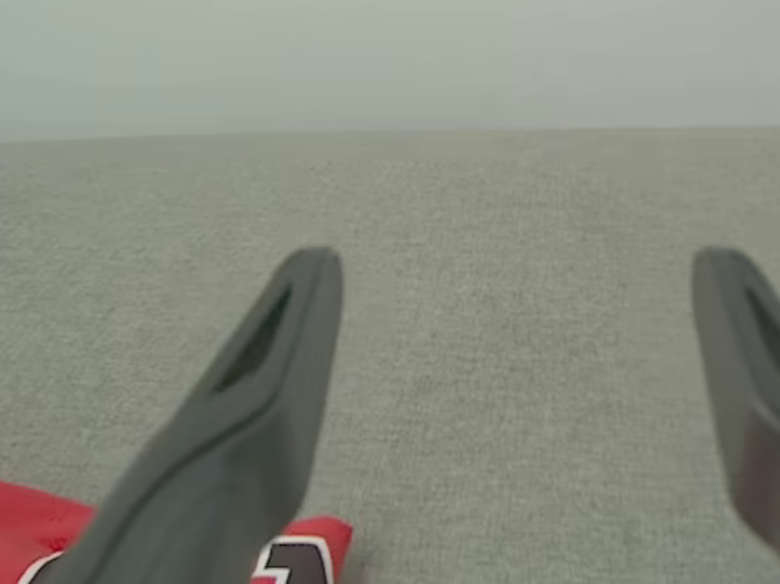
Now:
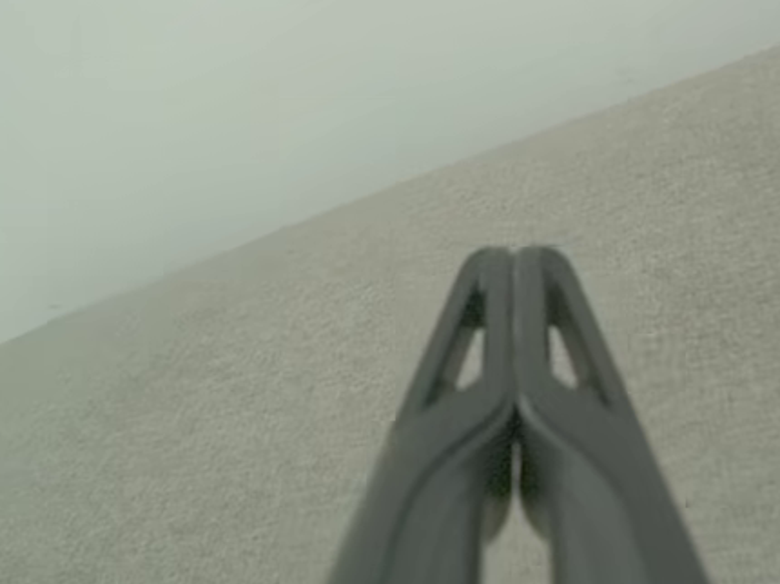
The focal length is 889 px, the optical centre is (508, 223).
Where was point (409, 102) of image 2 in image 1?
[277, 56]
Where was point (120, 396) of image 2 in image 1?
out of view
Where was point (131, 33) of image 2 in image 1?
out of view
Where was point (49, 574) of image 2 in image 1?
out of view
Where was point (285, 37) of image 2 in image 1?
out of view
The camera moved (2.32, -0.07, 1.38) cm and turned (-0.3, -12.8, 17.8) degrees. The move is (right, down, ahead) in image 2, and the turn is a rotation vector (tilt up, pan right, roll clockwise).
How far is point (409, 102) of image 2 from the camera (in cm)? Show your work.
In image 1: (277, 56)
Lens distortion: small
Corrected for the turn = (277, 56) rotated by (0.3, 12.8, -17.8) degrees = (439, 103)
Parallax in x = 439 − 409 = 30 px
Pixels from centre = 439 − 508 = -69 px
Depth = (focal length × move right − pixels from centre × move ahead) ÷ parallax = (889 × 2.32 − (-69) × 1.38) ÷ 30 = (2062.48 − (-95.22)) ÷ 30 = 2157.7 ÷ 30 = 71.9 cm
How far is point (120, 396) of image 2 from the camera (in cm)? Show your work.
In image 1: out of view, so can't triangulate
Estimated depth ≈ 48.9 cm
